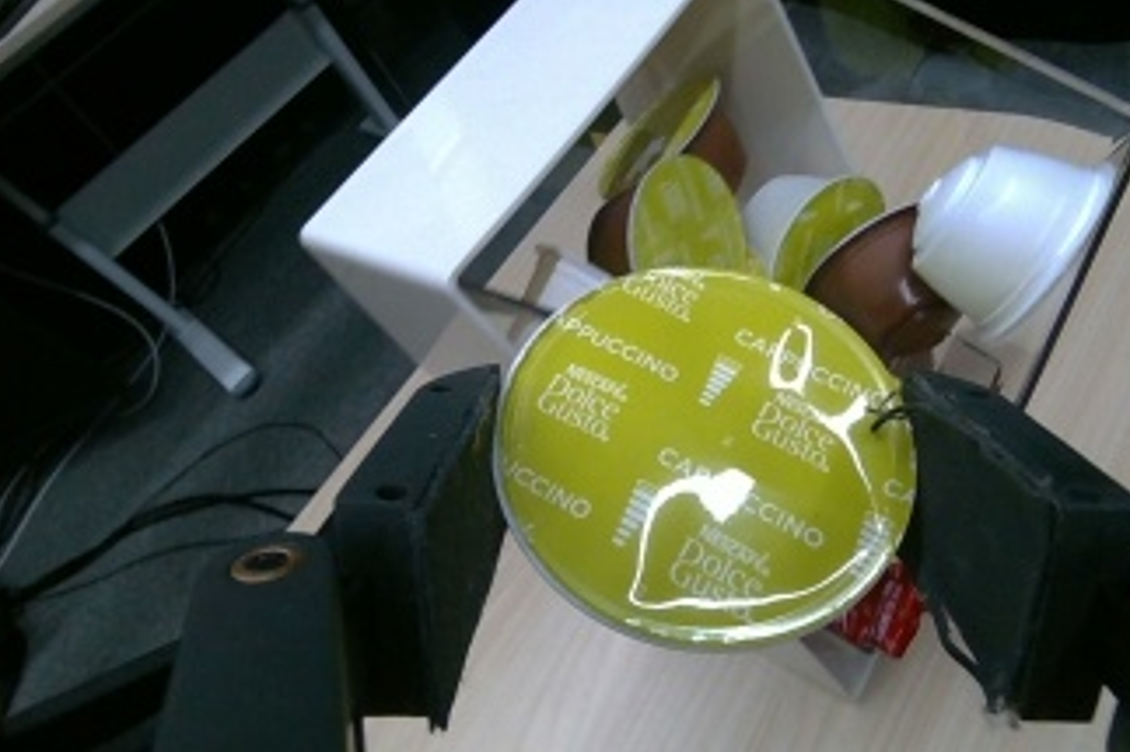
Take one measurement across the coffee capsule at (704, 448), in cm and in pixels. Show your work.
Real size: about 5.2 cm
Endpoints: (704, 271), (704, 648)
Apparent size = 648 - 271 = 377 px
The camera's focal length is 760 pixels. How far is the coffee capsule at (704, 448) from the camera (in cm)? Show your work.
Depth = focal length * real size / apparent size = 760 * 5.2 / 377 = 10.5 cm
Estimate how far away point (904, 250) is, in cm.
22.1
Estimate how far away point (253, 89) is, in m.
1.78
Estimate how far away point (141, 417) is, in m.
1.69
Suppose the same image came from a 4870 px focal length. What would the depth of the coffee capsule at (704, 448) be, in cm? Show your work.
Depth = focal length * real size / apparent size = 4870 * 5.2 / 377 = 67.2 cm
